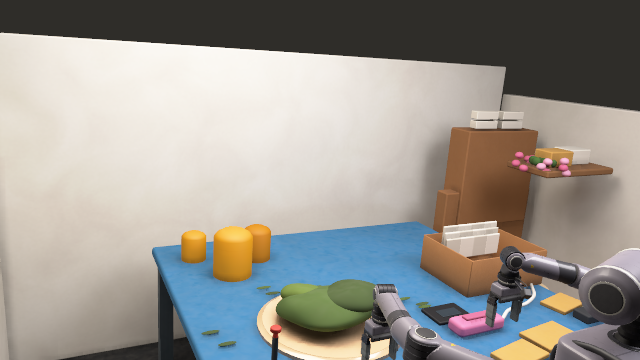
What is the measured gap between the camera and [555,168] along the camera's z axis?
9.480 feet

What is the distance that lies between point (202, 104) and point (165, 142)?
293 mm

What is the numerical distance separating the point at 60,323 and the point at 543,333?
2.44 meters

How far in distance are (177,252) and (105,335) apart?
0.79 meters

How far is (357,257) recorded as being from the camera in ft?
9.00

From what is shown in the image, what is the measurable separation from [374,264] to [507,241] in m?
0.73

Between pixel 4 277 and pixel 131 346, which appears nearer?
pixel 4 277

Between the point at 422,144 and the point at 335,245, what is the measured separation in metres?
1.15

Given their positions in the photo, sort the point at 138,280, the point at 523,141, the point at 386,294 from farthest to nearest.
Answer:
the point at 523,141
the point at 138,280
the point at 386,294

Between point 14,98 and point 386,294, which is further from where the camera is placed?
point 14,98

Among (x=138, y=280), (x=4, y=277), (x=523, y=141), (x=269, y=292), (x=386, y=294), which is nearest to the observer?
(x=386, y=294)

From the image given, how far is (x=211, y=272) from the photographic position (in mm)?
2439

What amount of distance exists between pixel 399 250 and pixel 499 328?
0.87 m

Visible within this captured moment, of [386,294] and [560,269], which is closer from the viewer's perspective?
[386,294]

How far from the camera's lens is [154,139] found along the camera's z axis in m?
2.82

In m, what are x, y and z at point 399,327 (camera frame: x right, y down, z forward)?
(0.200, 0.371, 1.300)

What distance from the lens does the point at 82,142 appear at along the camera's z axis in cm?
266.2

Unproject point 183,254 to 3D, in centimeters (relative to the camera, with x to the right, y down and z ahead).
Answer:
(-66.8, 36.4, 252.9)

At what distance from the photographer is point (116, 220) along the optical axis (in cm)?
283.2

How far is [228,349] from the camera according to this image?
182.8 cm

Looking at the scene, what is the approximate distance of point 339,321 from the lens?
1838 mm

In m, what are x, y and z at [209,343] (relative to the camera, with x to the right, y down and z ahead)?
(-0.397, 0.587, 1.857)

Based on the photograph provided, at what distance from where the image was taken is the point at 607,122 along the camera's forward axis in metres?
3.16
